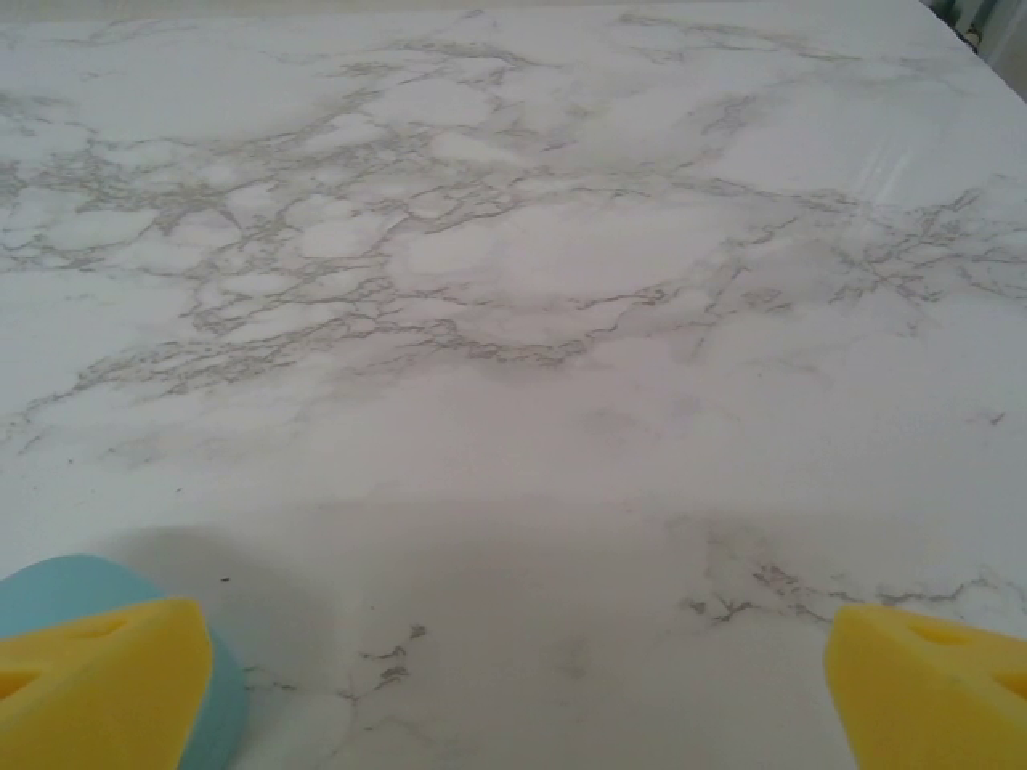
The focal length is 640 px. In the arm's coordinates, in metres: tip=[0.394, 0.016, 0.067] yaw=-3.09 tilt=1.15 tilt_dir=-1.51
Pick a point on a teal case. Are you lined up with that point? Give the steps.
Teal case: pixel (48, 592)
Going straight down, the gripper lands at: (521, 718)
Offset right in the image ~ -0.098 m
Offset up in the image ~ 0.018 m
Image right, in the arm's axes = (cos(yaw), sin(yaw)) = (cos(-3.09), sin(-3.09)) = (-0.999, -0.052)
Image up, in the arm's axes = (-sin(yaw), cos(yaw)) = (0.052, -0.999)
Move = offset right * image right + offset up * image up = -0.098 * (-0.999, -0.052) + 0.018 * (0.052, -0.999) = (0.099, -0.013) m
Goal = tip + move = (0.394, 0.016) + (0.099, -0.013) = (0.493, 0.003) m
Distance to move = sqrt(0.099**2 + (-0.013)**2) = 0.100 m
Lined up (within 0.02 m)? 0.100 >= 0.02, so no
